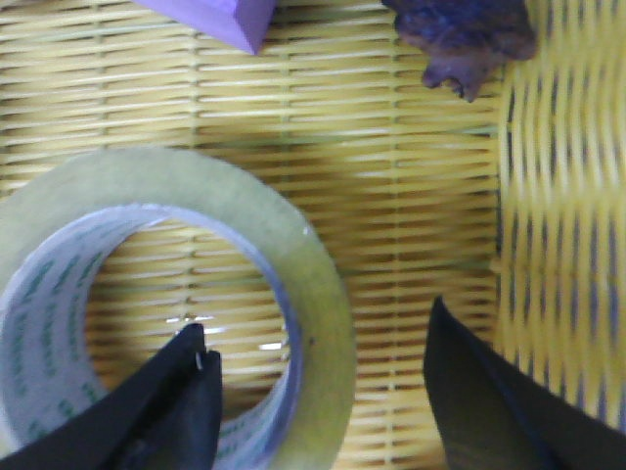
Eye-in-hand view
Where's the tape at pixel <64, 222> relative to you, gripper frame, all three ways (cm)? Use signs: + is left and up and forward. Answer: [+7, +3, +2]
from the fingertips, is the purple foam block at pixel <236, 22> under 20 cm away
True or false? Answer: true
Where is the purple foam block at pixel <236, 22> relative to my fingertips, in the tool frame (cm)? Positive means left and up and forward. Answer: [+2, +8, +3]
